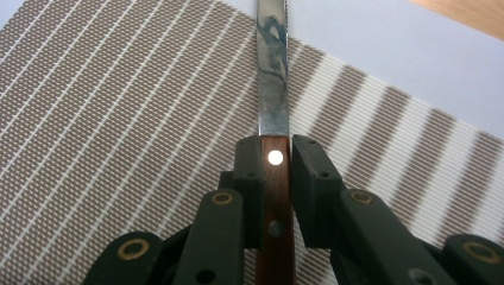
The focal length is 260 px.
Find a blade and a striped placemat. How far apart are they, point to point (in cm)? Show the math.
Blade: pixel (271, 18), depth ~ 10.7 cm
Striped placemat: pixel (128, 84), depth ~ 12.5 cm
Difference across the image ~ 7.2 cm
Depth difference = 12.5 - 10.7 = 1.8 cm
Distance = sqrt(difference across the image**2 + depth difference**2) = sqrt(7.2**2 + 1.8**2) = 7.4 cm
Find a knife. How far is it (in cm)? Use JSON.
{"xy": [275, 272], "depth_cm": 8.3}
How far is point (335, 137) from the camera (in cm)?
11.8
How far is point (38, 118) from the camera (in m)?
0.121
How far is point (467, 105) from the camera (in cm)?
12.3
